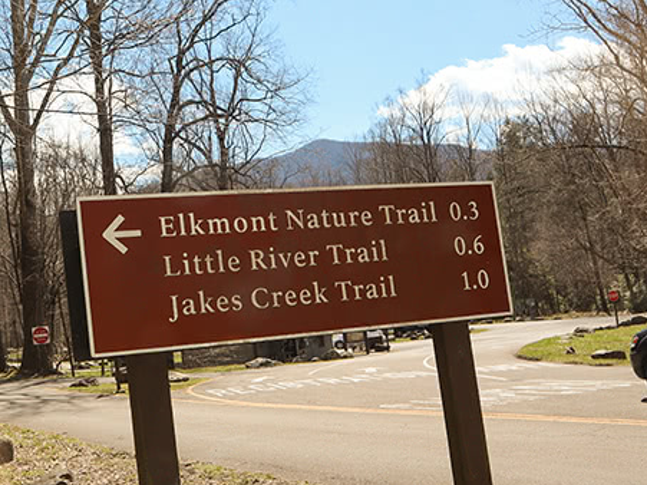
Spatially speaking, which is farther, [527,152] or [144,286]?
[527,152]

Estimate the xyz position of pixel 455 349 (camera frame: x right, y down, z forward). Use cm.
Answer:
(58, 49, 393)

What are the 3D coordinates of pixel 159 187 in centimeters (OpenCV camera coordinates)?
(-648, -217, 3172)

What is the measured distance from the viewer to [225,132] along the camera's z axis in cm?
3243

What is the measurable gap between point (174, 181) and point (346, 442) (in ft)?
69.4

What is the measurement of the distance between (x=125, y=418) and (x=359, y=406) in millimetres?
4931

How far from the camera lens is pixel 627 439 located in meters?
10.3

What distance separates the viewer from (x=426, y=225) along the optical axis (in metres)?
3.88

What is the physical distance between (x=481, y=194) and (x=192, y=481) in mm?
7077

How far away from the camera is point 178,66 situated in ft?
30.7

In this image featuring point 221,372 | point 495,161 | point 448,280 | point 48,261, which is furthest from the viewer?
point 495,161

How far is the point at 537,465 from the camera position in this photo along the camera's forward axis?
928 centimetres

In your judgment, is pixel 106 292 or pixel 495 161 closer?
pixel 106 292

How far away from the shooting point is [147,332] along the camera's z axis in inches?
124

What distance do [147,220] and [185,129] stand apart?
25.8m

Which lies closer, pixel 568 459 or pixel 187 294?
pixel 187 294

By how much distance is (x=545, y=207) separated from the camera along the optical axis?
68.2 meters

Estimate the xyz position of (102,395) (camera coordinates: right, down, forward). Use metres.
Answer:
(-6.12, 4.24, 22.04)

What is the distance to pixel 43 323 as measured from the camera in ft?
111

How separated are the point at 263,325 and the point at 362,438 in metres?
8.85

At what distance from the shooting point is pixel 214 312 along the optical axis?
3.31 m

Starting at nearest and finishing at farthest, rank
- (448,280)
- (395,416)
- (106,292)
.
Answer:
(106,292), (448,280), (395,416)

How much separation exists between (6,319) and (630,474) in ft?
215
